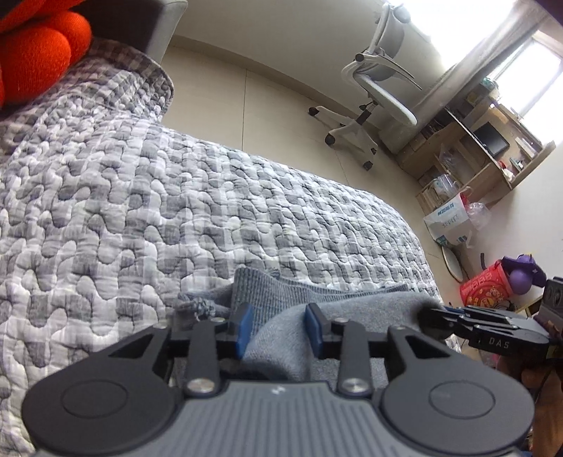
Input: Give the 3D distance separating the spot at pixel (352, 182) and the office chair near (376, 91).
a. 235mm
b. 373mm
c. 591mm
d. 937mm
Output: c
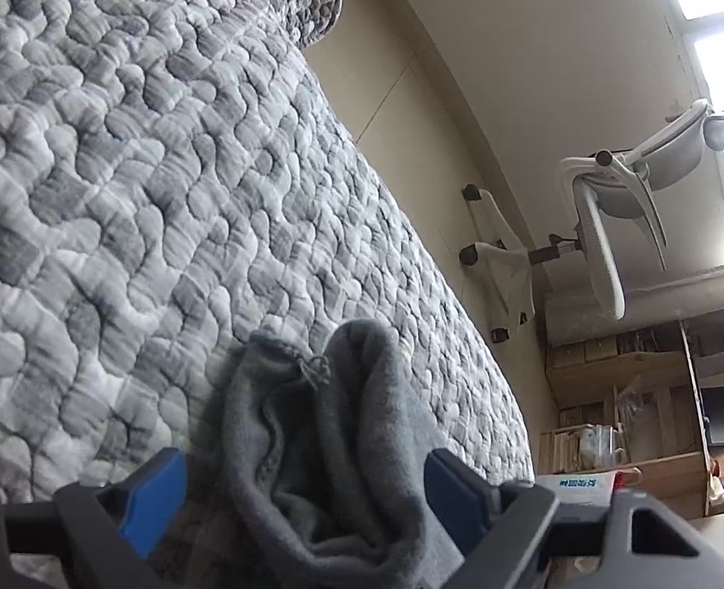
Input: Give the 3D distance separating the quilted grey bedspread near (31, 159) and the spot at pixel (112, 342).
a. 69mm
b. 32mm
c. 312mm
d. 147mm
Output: a
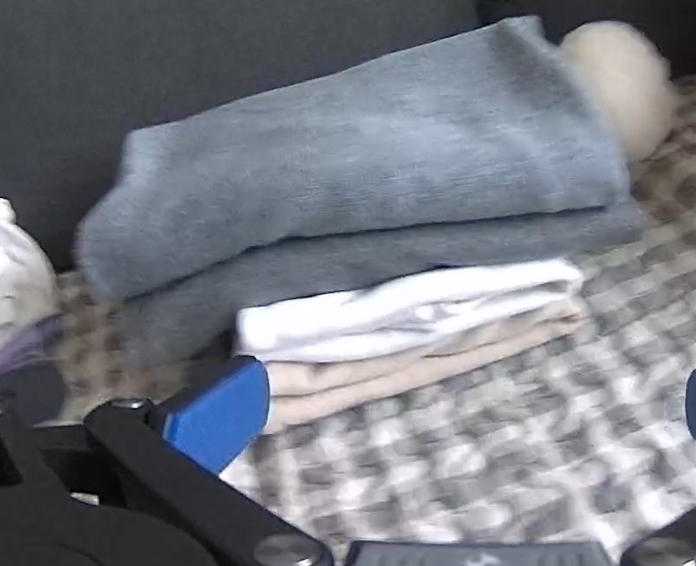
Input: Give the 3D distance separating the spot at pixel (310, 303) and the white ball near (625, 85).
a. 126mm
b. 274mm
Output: b
